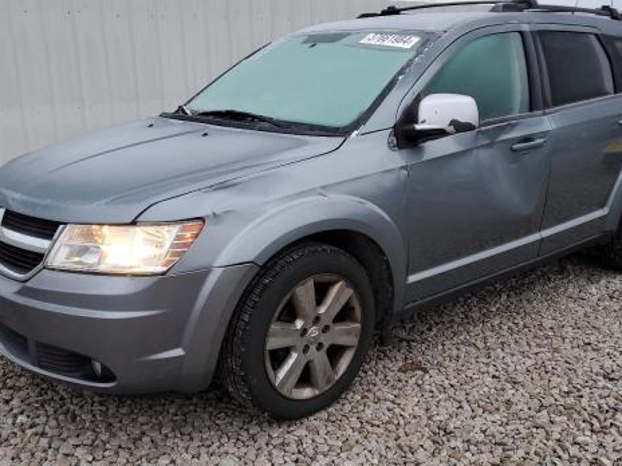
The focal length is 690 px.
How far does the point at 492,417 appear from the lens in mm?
2963

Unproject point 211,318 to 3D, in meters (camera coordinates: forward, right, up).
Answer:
(2.53, -0.37, -0.31)

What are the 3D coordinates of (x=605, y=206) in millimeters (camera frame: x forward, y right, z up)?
(4222, 1830, 163)

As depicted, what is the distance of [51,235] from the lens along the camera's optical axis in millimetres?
2596

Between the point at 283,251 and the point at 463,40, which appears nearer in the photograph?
the point at 283,251

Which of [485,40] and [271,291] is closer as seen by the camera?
[271,291]

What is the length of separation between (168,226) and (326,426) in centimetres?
112

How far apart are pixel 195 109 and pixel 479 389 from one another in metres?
2.08

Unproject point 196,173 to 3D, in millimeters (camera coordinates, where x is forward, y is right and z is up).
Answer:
(2673, -445, 232)

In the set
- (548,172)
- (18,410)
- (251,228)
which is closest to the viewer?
(251,228)

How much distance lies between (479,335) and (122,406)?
6.25 ft

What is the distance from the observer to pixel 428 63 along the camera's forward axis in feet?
10.5

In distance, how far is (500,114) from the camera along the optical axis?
11.6ft

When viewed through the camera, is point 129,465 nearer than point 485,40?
Yes

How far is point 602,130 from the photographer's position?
4.05 meters

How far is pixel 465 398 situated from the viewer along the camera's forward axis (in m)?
3.12

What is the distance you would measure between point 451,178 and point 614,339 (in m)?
1.38

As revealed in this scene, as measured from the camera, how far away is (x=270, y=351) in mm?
2784

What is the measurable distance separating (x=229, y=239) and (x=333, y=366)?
0.85m

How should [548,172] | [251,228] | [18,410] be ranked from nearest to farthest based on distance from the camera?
[251,228] < [18,410] < [548,172]

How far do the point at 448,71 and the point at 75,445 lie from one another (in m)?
2.36

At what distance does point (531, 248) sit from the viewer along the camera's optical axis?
3.77m

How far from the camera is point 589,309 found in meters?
4.09
